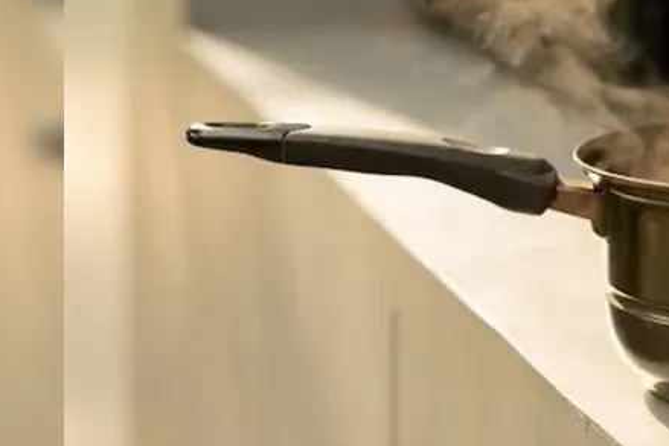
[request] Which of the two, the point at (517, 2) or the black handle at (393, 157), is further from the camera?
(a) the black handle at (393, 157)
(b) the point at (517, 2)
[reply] b
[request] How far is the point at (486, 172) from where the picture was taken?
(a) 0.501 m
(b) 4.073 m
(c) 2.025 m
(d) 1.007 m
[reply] d
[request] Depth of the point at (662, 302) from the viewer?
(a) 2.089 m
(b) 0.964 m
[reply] b
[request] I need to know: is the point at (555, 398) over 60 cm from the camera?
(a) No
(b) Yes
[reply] b
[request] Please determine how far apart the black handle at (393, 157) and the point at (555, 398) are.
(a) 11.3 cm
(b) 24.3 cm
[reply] a
